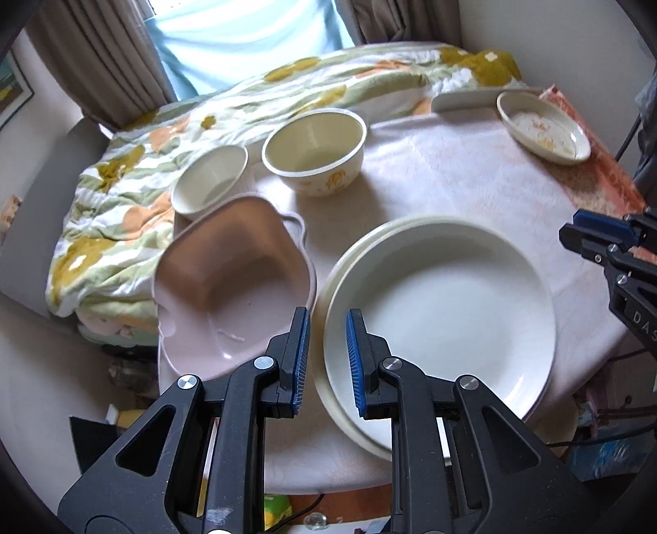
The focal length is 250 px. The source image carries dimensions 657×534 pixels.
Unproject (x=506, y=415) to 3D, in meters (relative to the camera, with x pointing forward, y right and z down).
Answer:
(0.048, 0.051, 0.046)

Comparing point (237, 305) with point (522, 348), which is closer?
point (522, 348)

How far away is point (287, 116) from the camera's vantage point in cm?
74.4

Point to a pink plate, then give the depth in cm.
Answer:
(185,345), 20.9 cm

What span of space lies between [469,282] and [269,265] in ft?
0.658

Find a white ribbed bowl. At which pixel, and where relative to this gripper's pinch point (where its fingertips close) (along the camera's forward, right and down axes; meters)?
(210, 177), offset (0.214, -0.180, -0.150)

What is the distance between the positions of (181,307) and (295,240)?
0.509ft

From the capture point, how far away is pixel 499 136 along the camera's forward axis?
29.4 cm

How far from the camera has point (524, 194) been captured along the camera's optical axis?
0.240 metres

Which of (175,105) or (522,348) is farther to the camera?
(175,105)

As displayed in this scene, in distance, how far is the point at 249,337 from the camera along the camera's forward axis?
0.240 meters

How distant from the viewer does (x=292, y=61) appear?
103.3 centimetres

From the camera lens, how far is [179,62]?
85.8cm

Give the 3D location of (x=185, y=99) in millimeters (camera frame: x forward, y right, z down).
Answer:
(1082, -816, -874)

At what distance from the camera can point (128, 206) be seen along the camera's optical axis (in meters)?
0.719

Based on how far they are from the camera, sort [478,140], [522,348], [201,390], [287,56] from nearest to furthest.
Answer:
[201,390], [522,348], [478,140], [287,56]

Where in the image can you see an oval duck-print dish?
[542, 127]

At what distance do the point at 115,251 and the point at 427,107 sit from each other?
1074mm

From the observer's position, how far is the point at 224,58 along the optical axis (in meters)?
0.948

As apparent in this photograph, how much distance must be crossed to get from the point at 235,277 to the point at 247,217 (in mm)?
72

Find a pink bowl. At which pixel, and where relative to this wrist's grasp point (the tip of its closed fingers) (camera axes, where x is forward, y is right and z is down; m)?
(230, 263), offset (0.149, -0.114, -0.023)
